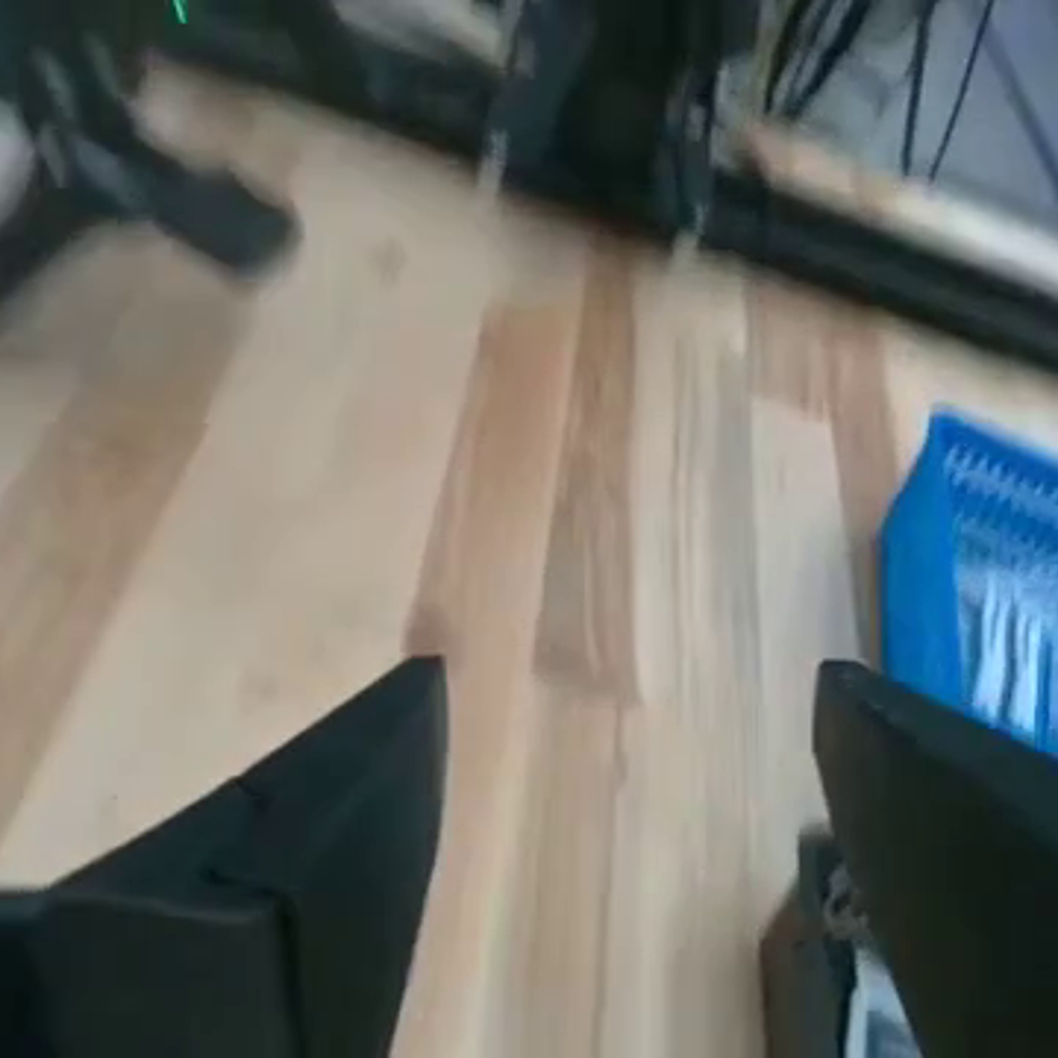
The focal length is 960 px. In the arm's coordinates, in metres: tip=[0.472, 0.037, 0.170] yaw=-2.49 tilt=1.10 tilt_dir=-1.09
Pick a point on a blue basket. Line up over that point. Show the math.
Blue basket: at (1021, 530)
Where the gripper would land: (356, 1055)
Offset right in the image ≈ 0.256 m
Offset up in the image ≈ 0.216 m
Image right, in the arm's axes = (cos(yaw), sin(yaw)) = (cos(-2.49), sin(-2.49)) = (-0.795, -0.606)
Image up, in the arm's axes = (-sin(yaw), cos(yaw)) = (0.606, -0.795)
Move = offset right × image right + offset up × image up = 0.256 × (-0.795, -0.606) + 0.216 × (0.606, -0.795) = (-0.073, -0.327) m
Target = tip + move = (0.472, 0.037) + (-0.073, -0.327) = (0.399, -0.290) m
Length of the move = √((-0.073)² + (-0.327)²) = 0.335 m
Lined up already (within 0.02 m)? 0.335 ≥ 0.02, so no
